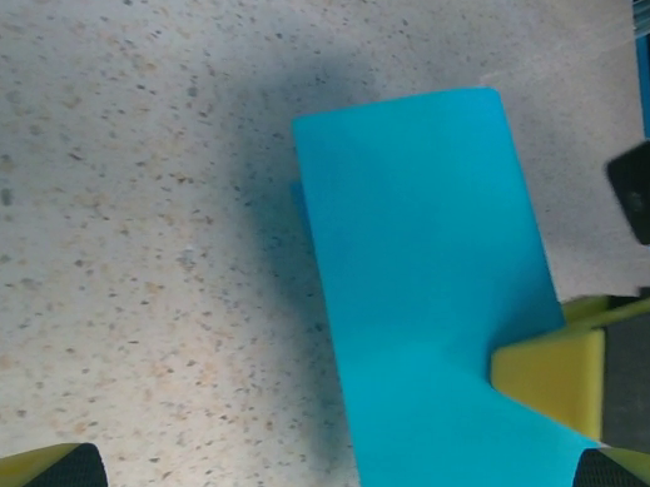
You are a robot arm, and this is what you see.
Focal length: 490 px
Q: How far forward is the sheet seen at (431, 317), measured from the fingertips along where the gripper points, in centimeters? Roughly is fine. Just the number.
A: 9
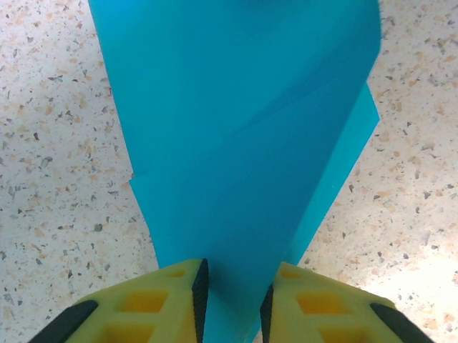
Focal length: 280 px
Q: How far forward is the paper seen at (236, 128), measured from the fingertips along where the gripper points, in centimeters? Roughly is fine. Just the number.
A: 3
